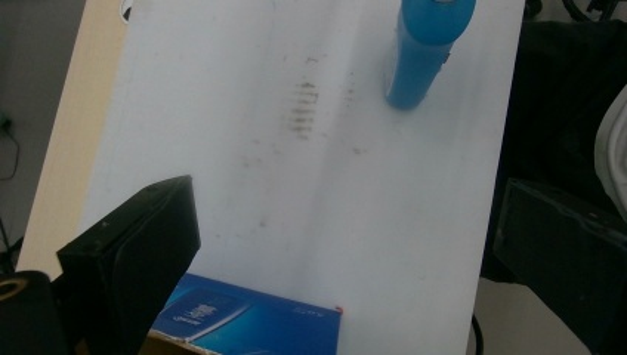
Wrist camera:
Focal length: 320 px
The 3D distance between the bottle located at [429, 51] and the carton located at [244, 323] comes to 27.9 cm.
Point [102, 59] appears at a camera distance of 45.6 cm.
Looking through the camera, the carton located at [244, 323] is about 29.3 cm away.
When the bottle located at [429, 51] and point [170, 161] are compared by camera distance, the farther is point [170, 161].
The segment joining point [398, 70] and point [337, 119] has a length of 10.9 cm.
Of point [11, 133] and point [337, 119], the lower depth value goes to point [337, 119].
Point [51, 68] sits 118.4 cm from the camera.
